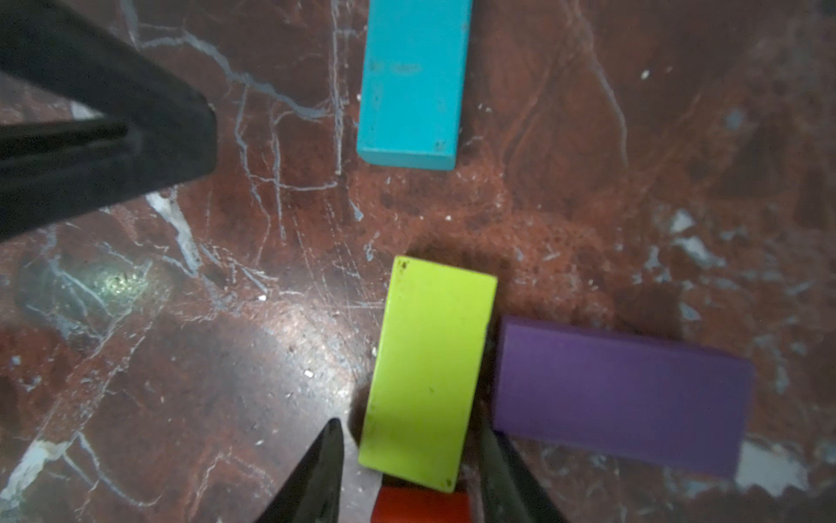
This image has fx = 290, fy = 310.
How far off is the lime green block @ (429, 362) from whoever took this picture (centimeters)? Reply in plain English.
From the lens, the lime green block @ (429, 362) is about 8.4 cm away.

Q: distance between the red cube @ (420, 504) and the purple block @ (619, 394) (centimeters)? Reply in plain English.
A string stretched from the red cube @ (420, 504) to the purple block @ (619, 394) would measure 6.6 cm.

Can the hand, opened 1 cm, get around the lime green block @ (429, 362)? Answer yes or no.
no

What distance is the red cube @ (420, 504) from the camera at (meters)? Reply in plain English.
Seen from the camera, the red cube @ (420, 504) lies at a depth of 0.092 m.

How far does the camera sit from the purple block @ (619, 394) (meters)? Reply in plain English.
From the viewpoint of this photo, the purple block @ (619, 394) is 0.078 m away.

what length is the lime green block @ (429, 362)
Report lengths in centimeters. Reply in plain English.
Lengthwise, the lime green block @ (429, 362) comes in at around 6.0 cm.

